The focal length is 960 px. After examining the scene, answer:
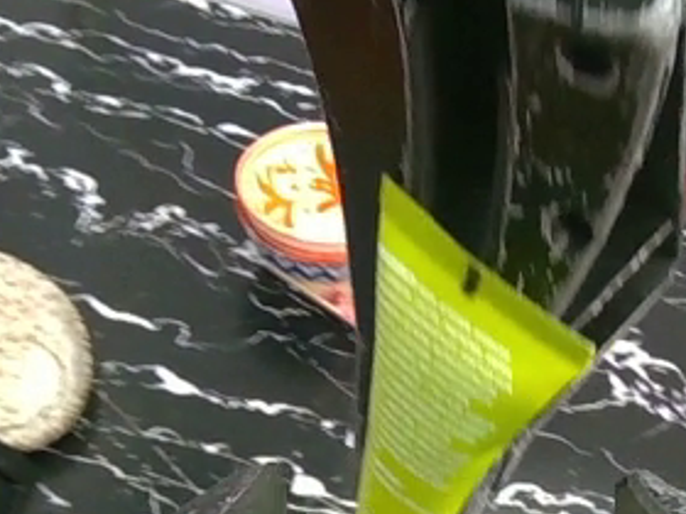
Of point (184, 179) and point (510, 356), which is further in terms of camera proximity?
point (184, 179)

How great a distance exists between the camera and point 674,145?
152 mm

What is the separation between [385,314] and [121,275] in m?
0.521

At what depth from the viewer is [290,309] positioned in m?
0.653

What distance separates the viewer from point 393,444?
0.171 meters

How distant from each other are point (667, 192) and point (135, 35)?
0.735 meters

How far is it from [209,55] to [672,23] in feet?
2.446

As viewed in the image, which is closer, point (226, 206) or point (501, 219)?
point (501, 219)

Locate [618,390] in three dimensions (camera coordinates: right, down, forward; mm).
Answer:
(186, 90, 626)

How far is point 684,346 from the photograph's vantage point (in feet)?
2.152

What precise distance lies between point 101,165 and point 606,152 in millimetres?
638

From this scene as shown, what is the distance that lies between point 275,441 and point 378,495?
1.338ft

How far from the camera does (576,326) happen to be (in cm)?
18.5

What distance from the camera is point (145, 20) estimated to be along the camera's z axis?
861 mm

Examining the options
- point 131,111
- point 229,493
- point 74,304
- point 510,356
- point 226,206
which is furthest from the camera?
point 131,111

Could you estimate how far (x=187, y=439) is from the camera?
1.901ft

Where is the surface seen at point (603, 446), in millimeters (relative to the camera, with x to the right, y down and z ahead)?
(168, 122, 593)

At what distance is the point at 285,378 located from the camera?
2.014 ft

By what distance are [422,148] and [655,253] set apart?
66mm

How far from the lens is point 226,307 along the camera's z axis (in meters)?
0.651

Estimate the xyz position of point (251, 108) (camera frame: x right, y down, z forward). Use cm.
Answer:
(-7.0, -11.6, 79.2)

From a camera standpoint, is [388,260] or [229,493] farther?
[388,260]

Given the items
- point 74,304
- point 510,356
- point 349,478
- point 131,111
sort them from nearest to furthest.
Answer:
point 510,356 → point 349,478 → point 74,304 → point 131,111
